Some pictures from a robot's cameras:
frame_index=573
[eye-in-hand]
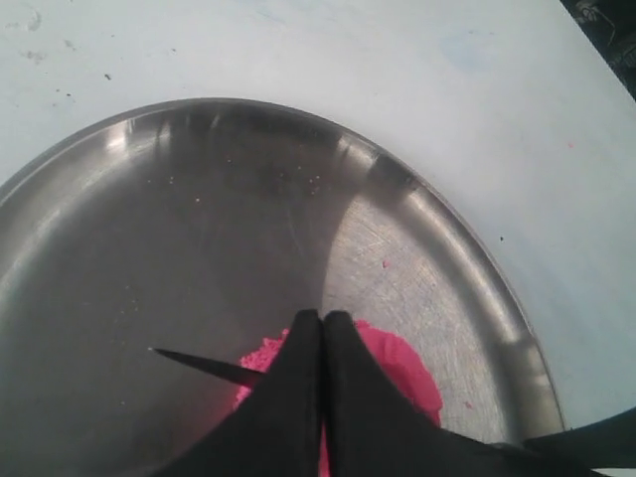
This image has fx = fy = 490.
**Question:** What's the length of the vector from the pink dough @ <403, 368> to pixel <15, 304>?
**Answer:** approximately 125 mm

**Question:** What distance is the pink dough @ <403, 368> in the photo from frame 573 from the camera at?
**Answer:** approximately 170 mm

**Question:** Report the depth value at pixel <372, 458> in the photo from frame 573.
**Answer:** approximately 62 mm

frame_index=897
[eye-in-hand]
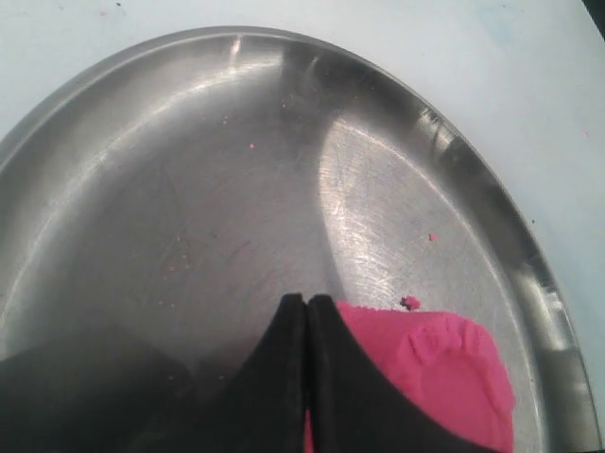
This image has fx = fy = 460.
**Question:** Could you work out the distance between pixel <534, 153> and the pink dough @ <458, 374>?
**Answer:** approximately 238 mm

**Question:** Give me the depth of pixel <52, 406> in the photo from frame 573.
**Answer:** approximately 142 mm

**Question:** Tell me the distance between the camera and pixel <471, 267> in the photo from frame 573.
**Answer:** approximately 262 mm

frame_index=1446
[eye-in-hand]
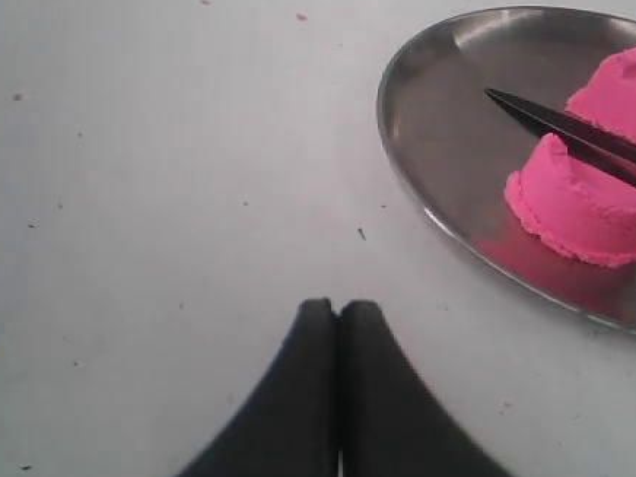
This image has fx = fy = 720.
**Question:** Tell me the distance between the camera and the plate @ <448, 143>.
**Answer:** approximately 371 mm

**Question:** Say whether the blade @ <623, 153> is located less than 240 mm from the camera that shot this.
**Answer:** no

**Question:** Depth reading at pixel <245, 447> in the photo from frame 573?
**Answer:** approximately 65 mm

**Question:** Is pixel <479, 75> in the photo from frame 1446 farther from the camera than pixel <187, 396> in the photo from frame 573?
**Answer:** yes

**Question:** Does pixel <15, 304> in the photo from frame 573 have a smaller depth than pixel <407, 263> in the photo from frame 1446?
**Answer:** yes

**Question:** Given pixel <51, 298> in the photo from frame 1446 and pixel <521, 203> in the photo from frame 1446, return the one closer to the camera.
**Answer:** pixel <51, 298> in the photo from frame 1446

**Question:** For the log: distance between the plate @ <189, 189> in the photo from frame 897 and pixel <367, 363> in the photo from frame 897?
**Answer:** approximately 83 mm

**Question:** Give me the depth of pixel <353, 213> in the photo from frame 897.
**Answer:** approximately 187 mm

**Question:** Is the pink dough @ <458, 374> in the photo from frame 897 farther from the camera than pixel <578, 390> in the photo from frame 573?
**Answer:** no

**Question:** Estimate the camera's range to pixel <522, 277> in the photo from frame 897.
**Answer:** approximately 233 mm

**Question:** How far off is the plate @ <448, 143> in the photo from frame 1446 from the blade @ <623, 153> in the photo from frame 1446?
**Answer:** approximately 84 mm

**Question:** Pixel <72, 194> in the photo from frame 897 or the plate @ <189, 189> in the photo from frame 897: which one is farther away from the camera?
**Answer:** the plate @ <189, 189> in the photo from frame 897

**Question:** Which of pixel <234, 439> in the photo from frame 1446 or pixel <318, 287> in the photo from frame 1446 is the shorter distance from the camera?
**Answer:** pixel <234, 439> in the photo from frame 1446

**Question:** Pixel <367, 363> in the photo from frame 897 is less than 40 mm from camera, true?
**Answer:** no

